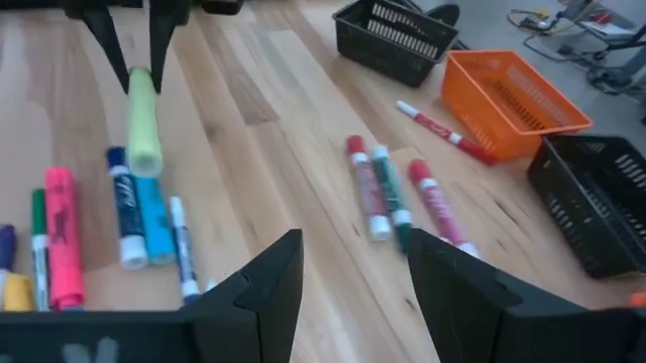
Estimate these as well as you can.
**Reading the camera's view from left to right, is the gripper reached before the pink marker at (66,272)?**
no

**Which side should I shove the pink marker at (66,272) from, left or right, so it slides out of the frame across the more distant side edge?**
left

